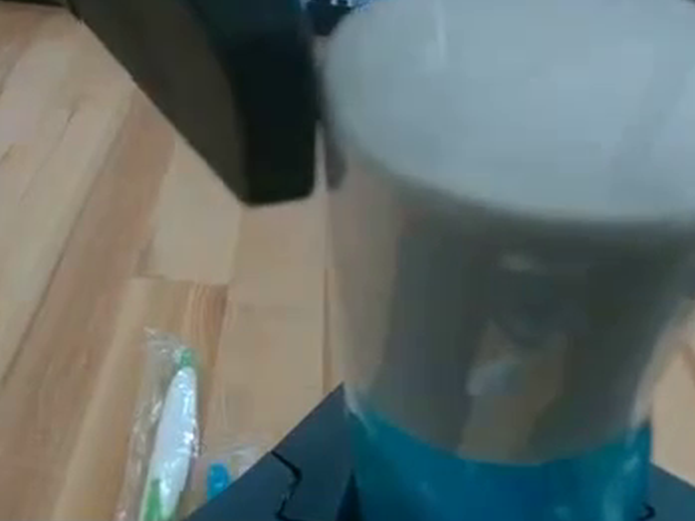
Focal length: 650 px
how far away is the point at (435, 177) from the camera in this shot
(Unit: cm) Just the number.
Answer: 4.0
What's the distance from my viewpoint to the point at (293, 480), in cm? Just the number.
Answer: 6.7
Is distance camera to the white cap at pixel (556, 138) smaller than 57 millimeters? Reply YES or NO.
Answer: YES.
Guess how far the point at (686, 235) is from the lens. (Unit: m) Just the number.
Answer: 0.038
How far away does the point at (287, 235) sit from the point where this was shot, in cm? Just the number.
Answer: 32.8
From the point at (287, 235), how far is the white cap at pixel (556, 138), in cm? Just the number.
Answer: 29.1
